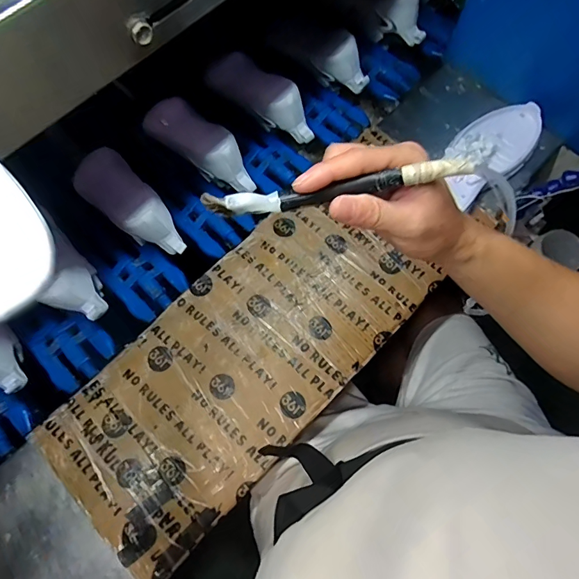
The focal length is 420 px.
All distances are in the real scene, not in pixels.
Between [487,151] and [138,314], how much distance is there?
0.581 metres

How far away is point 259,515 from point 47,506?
26.2cm

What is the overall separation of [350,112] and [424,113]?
0.124 metres

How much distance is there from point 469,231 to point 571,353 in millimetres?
143

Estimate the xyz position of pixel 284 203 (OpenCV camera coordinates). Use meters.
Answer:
(-0.003, -0.059, 0.285)

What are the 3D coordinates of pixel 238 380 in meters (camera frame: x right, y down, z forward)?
(-0.066, 0.118, 0.544)

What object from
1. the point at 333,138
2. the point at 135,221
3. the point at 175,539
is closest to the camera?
the point at 175,539

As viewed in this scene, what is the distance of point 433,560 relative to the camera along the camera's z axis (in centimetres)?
21.2

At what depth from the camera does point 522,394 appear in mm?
635

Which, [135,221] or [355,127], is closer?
[135,221]

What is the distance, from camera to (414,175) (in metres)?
0.280

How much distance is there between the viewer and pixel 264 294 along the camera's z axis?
582 mm

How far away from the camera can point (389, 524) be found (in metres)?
0.252

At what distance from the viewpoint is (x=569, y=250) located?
673mm

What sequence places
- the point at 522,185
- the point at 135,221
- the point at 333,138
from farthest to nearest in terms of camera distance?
1. the point at 333,138
2. the point at 522,185
3. the point at 135,221

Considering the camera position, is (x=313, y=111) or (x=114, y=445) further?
(x=313, y=111)

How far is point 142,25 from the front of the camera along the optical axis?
30.9cm

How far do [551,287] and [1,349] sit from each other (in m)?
0.633

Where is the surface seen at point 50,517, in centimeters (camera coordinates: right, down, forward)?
(-29.1, 27.7, 50.8)

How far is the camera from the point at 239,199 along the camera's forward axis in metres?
0.280

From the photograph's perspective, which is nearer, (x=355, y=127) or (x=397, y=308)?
(x=397, y=308)

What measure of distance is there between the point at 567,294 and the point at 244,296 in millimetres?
376

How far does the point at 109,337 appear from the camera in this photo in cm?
60.5
